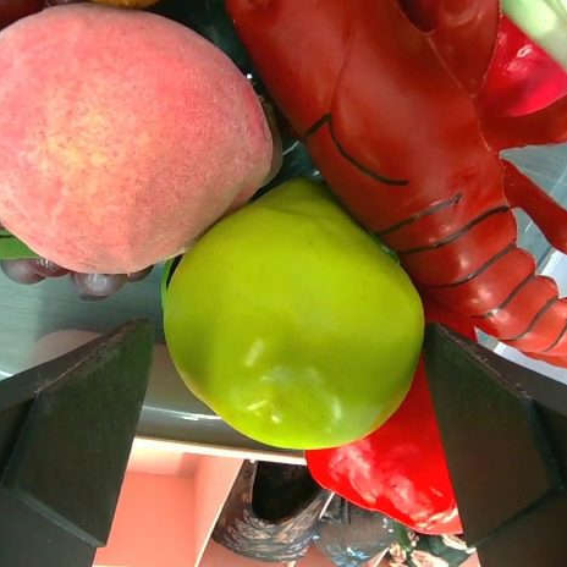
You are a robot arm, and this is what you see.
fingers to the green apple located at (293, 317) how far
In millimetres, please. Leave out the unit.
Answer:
36
